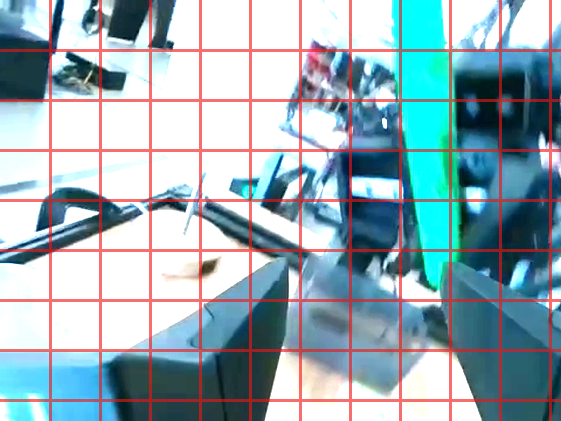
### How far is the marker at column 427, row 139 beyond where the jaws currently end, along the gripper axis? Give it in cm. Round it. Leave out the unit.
5

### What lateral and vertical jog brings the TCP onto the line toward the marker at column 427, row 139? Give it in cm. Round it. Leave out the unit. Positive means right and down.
[2, -3]

